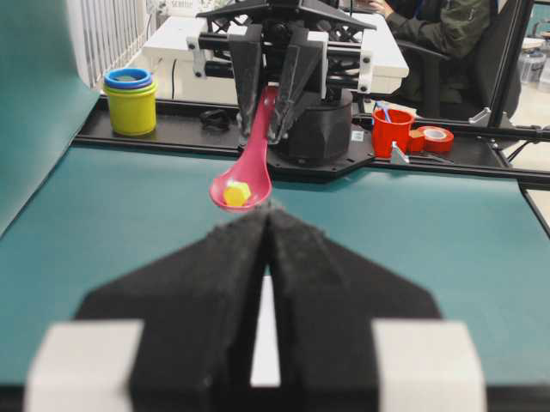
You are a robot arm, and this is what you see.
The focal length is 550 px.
The distance from the camera to the surface at (x=204, y=230) is 66.2 centimeters.
The distance from the camera to the surface at (x=323, y=206) is 72.5 centimeters.
The distance from the camera to the surface at (x=257, y=196) is 36.9 centimeters.
The distance from the camera to the surface at (x=323, y=219) is 69.7 centimeters.
